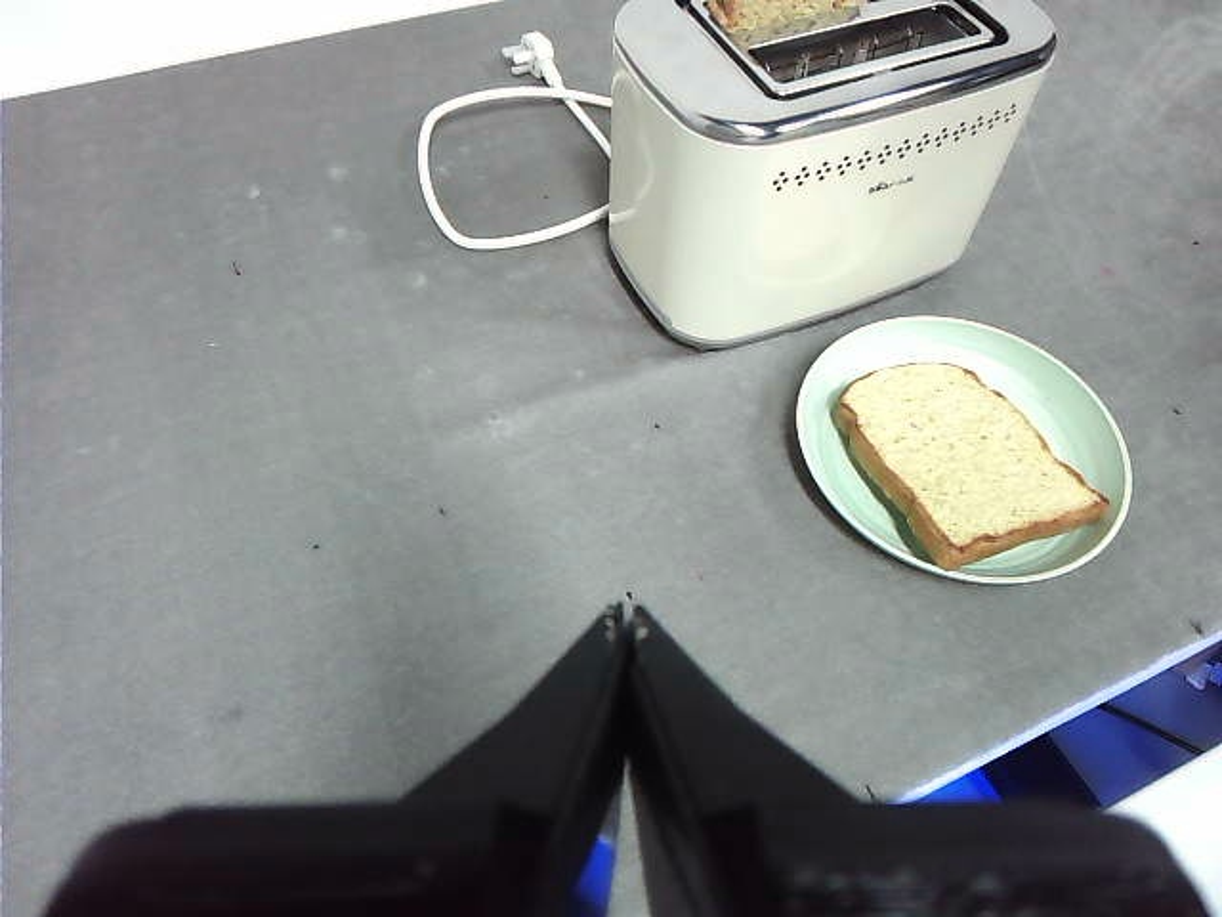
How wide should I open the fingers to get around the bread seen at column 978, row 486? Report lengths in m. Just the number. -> 0.137
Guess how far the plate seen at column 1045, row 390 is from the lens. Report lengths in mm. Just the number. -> 562
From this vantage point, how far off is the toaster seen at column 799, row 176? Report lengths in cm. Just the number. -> 47.2
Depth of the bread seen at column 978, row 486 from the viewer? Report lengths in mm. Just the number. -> 501
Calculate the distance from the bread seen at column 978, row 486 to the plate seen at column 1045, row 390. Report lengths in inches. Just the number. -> 4.3
